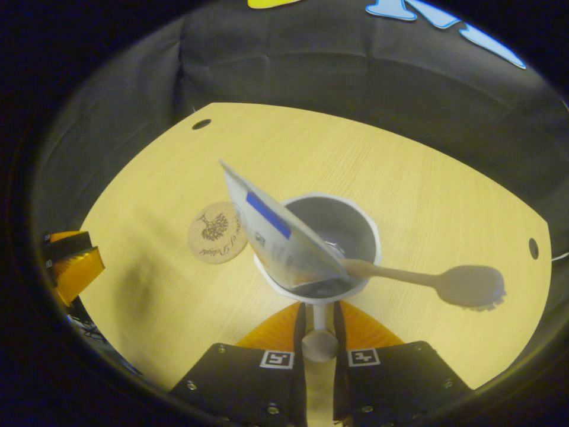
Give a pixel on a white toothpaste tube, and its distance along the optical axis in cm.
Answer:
(276, 238), 8.1 cm

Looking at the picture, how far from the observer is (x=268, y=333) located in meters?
0.09

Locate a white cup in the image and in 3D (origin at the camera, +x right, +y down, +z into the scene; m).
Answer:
(368, 220), at (0.055, 0.005, 0.116)

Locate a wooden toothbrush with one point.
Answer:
(460,284)

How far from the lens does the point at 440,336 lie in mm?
116

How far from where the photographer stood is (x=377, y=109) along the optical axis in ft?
1.08

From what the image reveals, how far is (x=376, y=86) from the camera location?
28.3 cm

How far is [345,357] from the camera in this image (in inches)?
2.32

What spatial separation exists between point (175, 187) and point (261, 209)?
1.005 ft

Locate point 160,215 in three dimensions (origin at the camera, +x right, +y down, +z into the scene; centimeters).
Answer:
(-21.7, 0.2, 27.8)

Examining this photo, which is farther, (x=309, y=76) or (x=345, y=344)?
(x=309, y=76)

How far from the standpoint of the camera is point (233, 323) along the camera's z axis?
0.17 m

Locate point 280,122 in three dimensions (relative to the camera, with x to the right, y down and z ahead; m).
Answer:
(-0.018, -0.231, 0.383)

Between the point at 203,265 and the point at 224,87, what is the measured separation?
64.9cm

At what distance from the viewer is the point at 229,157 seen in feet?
1.08

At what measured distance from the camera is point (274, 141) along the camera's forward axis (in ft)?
1.11

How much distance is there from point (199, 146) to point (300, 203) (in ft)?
1.16

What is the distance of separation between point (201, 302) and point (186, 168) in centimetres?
27.4

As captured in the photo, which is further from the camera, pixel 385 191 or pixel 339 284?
pixel 385 191

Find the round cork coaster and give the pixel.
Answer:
(215, 231)
